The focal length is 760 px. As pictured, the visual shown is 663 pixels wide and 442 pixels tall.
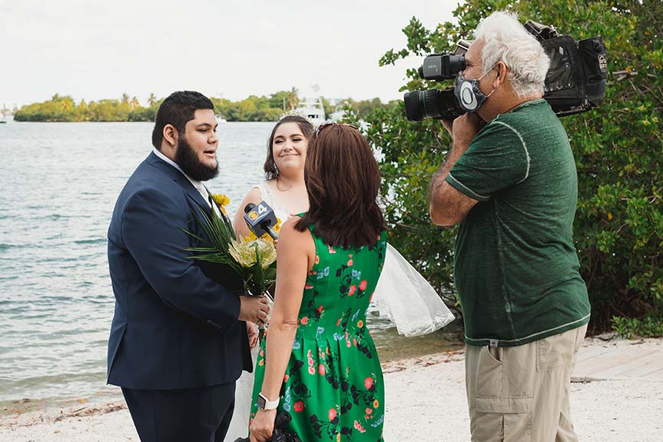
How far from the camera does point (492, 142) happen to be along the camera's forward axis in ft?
9.04

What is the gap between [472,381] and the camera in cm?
295

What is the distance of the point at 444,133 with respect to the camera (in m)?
9.17

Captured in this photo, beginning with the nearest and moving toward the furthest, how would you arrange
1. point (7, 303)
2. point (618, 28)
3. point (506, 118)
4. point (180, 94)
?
point (506, 118) < point (180, 94) < point (618, 28) < point (7, 303)

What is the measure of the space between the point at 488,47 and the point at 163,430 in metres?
2.08

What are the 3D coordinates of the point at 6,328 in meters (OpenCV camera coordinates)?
(-5.57, 1.84, 13.06)

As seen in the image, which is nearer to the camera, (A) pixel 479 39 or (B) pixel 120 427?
(A) pixel 479 39

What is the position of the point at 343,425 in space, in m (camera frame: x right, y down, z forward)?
(0.05, 0.85, 3.16)

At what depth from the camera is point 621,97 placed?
772cm

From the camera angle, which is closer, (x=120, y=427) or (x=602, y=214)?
(x=120, y=427)

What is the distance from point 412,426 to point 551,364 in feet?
9.34

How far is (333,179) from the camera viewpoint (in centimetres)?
298

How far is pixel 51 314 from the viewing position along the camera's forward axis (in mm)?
14103

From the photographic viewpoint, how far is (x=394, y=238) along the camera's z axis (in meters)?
9.58

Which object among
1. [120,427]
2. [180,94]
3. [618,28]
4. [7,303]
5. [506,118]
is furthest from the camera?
[7,303]

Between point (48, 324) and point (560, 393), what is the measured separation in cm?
1195

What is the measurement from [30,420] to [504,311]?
606 cm

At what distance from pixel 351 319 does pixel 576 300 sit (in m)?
0.90

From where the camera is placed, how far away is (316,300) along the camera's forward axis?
3.01m

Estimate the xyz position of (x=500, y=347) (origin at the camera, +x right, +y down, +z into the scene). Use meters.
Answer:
(0.63, 0.47, 2.85)

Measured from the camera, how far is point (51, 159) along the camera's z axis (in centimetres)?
6737

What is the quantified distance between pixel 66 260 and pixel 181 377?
18935 millimetres

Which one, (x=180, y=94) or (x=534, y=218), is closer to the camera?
(x=534, y=218)
